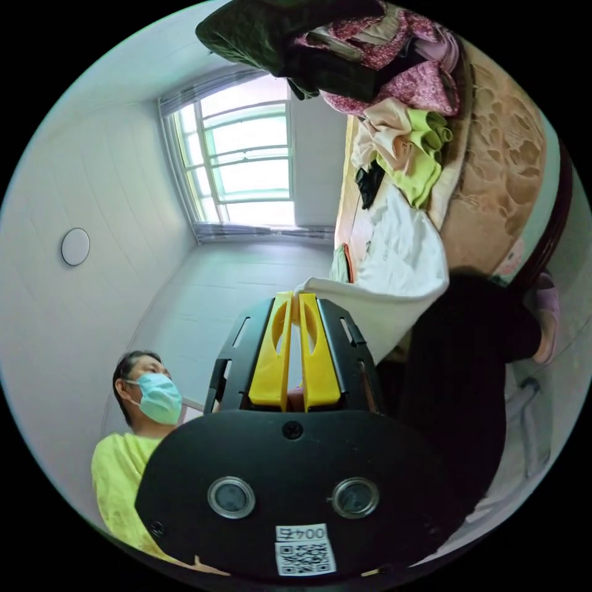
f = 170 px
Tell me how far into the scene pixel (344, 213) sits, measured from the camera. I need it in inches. It's 48 in away.
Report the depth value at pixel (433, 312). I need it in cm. The camera is 21 cm from pixel (433, 312).
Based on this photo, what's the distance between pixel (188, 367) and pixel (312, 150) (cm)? Close to 277 cm.
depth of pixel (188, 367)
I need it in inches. 59 in or so.
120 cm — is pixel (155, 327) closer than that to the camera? No
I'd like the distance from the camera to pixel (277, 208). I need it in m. 2.31 m, roughly.
